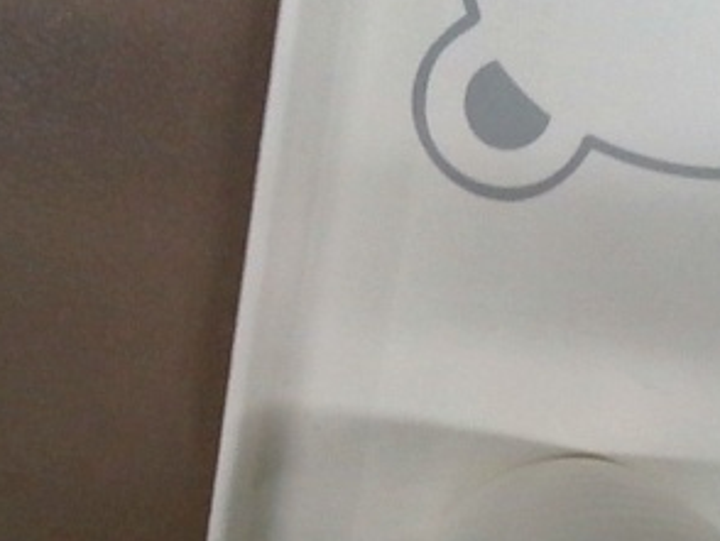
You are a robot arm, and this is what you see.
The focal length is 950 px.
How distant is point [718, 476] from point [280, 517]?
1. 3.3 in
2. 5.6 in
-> 1. 3.3 in
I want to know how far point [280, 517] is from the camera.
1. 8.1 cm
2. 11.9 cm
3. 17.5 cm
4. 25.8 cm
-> 3. 17.5 cm
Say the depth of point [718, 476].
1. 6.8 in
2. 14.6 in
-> 1. 6.8 in
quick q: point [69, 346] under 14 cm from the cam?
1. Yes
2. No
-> 2. No
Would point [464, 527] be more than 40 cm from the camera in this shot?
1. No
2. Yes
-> 1. No
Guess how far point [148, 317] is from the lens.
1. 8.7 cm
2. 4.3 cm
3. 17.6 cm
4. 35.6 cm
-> 3. 17.6 cm
